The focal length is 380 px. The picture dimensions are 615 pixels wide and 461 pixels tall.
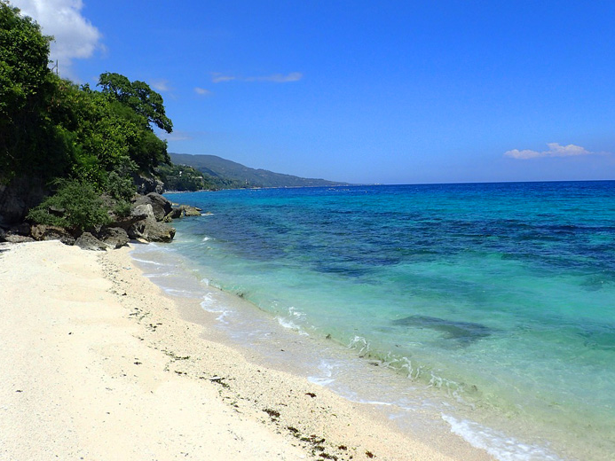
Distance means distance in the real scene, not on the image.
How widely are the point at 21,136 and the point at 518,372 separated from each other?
21052mm

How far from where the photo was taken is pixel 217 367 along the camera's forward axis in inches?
269

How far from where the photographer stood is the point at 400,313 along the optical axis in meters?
10.2

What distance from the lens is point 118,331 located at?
7961 millimetres

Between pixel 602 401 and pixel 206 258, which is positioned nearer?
pixel 602 401

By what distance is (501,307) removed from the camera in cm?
1063

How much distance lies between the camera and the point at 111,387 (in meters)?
5.48

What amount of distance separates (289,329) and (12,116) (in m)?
16.1

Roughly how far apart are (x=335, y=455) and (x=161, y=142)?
4773 centimetres

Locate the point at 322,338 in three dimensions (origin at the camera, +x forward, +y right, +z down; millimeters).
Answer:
(8658, 348, 2446)

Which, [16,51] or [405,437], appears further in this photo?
[16,51]

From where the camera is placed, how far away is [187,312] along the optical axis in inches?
402

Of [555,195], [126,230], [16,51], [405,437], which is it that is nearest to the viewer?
[405,437]

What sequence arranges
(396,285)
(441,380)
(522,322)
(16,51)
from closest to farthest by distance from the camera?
1. (441,380)
2. (522,322)
3. (396,285)
4. (16,51)

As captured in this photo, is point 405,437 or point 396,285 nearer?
point 405,437

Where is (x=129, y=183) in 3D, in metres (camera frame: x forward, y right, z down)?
(25.34, -11.66, -3.05)

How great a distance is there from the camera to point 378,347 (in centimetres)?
803

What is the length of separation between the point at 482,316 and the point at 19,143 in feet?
65.9

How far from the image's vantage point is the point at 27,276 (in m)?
10.9

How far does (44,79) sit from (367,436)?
64.8 feet

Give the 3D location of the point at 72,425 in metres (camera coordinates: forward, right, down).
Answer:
(4.47, -2.70, 2.24)

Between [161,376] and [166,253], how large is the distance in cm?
1445

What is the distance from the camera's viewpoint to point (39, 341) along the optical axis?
672 cm
